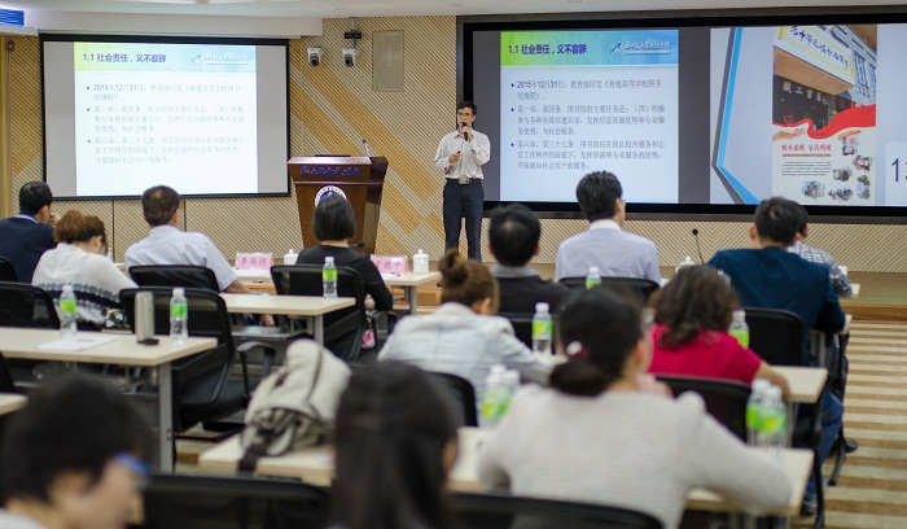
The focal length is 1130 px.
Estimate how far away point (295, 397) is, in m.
2.62
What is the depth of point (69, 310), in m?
4.48
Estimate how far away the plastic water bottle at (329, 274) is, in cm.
551.6
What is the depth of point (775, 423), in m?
2.66
